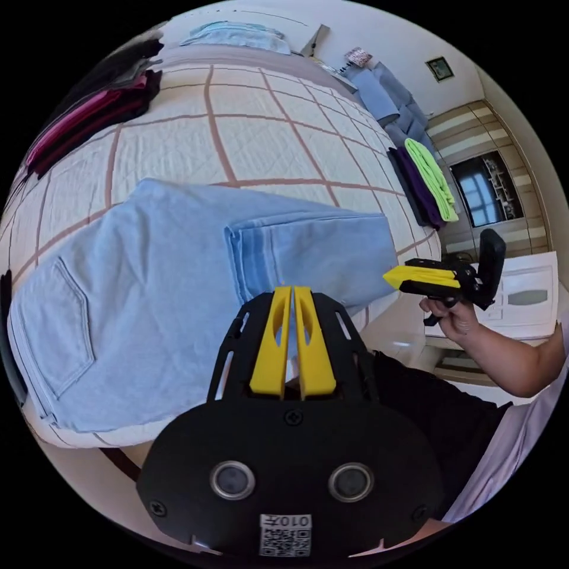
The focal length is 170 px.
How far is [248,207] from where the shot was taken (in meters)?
0.208

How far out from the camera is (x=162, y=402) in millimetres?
146

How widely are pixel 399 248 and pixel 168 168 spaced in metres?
0.533

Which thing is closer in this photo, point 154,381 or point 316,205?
point 154,381

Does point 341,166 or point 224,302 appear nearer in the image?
point 224,302

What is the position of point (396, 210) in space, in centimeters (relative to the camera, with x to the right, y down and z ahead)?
(34.0, -24.9, 41.5)

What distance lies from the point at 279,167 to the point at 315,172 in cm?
7.9

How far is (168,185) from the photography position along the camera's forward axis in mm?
164

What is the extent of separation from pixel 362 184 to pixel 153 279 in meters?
0.464

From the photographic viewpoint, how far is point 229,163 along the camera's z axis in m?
0.204

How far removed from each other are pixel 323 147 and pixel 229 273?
1.220 feet

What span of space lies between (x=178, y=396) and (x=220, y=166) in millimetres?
322

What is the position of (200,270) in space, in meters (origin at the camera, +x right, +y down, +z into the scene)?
(-0.100, -0.023, 0.180)

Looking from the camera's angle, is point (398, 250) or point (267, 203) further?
point (398, 250)

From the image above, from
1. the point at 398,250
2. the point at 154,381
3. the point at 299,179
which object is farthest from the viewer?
the point at 398,250

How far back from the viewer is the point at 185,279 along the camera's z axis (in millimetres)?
172

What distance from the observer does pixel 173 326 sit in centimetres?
16.2

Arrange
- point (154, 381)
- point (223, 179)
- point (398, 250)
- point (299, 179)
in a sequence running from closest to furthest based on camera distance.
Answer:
point (154, 381) → point (223, 179) → point (299, 179) → point (398, 250)

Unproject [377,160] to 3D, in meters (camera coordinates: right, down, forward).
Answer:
(0.325, -0.461, 0.429)

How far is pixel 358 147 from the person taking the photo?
0.383 metres

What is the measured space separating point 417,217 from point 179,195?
74.8cm

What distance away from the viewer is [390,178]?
1.480 ft

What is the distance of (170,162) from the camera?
0.164 m
